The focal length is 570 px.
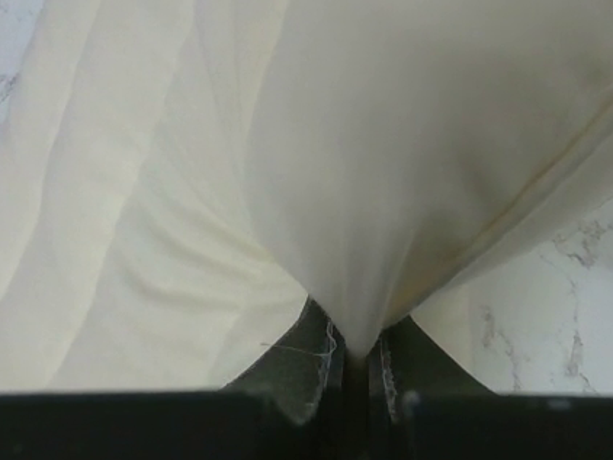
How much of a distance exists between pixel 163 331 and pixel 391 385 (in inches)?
9.00

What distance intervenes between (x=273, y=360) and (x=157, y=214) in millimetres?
213

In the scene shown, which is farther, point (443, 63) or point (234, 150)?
point (234, 150)

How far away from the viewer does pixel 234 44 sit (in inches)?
10.36

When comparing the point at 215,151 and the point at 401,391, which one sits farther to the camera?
the point at 215,151

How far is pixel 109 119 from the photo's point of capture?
308 mm

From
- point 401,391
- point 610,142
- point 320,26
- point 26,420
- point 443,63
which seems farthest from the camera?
point 320,26

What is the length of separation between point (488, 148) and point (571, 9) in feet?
0.18

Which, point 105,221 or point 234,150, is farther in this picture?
point 105,221

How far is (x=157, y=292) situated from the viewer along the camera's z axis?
29.1cm

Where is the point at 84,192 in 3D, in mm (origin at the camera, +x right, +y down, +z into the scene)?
(-117, -21, 315)

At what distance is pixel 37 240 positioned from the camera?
331 millimetres

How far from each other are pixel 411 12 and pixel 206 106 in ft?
0.36

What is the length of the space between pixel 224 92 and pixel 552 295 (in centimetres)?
17.0

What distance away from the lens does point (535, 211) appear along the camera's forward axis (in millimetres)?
199

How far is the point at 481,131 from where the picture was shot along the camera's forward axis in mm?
199

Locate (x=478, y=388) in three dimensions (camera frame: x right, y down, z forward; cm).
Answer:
(2.4, 2.2, 7.8)

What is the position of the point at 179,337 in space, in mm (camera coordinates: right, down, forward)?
(-61, 52, 285)

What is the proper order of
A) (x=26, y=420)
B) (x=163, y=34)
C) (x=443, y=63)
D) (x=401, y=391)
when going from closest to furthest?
(x=26, y=420) < (x=401, y=391) < (x=443, y=63) < (x=163, y=34)

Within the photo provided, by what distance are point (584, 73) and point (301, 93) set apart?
0.11 m

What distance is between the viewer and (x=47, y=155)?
333mm

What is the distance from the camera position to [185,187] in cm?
28.3

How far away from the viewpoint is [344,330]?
10.4 cm
